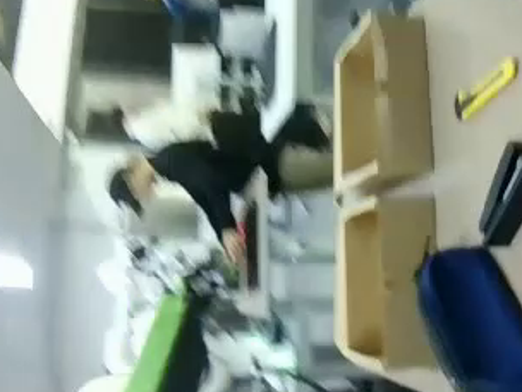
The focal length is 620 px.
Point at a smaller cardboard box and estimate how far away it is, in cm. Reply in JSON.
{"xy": [388, 232], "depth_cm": 82.8}
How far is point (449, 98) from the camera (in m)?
0.826
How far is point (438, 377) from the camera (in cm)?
81.1
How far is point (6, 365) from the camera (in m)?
3.609
